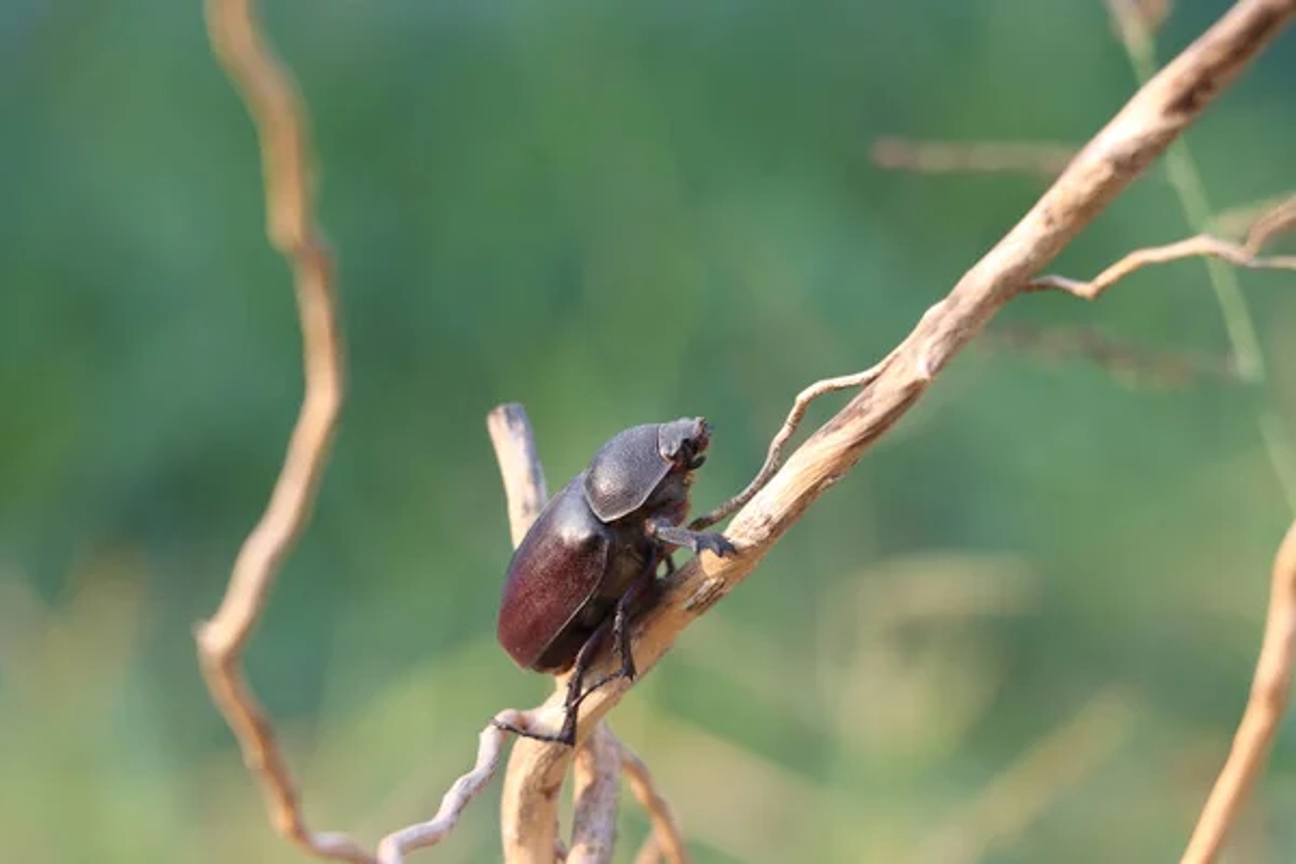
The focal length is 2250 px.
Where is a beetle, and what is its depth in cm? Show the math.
Position in the image: (601, 556)
Opposite edges: (510, 729), (687, 417)
Size in pixels = sqrt((687 - 510)^2 + (729 - 417)^2) = 359 px
Real size: about 5.0 cm
Distance from the camera = focal length * real size / size in pixels = 2250 * 5.0 / 359 = 31.3 cm
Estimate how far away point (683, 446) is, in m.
0.329
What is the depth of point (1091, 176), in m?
0.200
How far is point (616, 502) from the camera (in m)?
0.322
